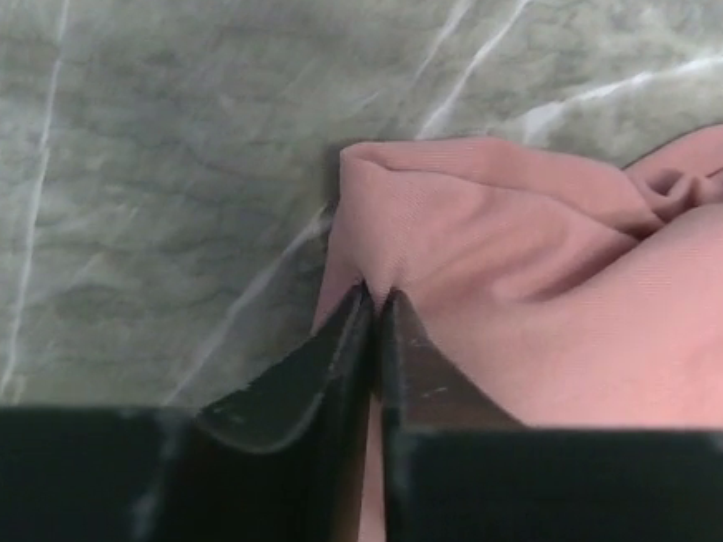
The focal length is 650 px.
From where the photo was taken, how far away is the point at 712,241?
16.0 cm

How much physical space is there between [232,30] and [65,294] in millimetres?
64

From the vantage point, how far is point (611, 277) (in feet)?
0.516

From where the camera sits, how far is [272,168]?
0.143m

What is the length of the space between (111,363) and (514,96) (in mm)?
114

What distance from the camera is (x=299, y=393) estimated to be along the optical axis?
0.088m

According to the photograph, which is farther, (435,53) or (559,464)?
(435,53)

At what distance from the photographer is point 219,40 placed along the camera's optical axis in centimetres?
12.7

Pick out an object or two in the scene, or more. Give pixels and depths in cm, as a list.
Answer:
- pink t-shirt [672, 304]: 16.2 cm

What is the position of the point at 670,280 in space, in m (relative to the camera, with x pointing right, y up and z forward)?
(0.079, -0.003, 0.161)

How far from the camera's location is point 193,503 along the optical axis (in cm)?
4.6

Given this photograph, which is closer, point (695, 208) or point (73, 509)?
point (73, 509)

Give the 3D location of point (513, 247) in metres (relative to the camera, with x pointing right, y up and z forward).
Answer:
(0.037, 0.006, 0.156)

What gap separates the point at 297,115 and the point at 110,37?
0.040 meters

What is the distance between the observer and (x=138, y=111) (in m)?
0.127

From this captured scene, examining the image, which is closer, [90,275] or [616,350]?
[90,275]

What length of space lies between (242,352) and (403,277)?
44mm

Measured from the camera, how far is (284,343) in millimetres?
165
